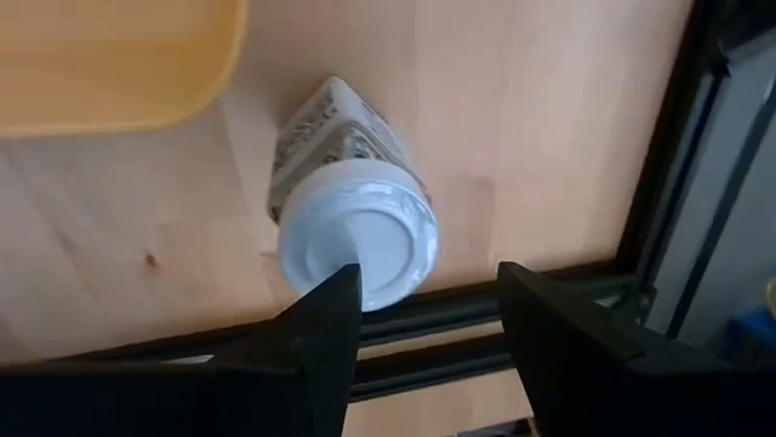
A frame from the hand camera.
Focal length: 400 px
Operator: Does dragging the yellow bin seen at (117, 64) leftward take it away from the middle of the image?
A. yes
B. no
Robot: A. yes
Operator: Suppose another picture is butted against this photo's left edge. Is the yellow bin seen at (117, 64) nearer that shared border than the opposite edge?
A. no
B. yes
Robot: B. yes
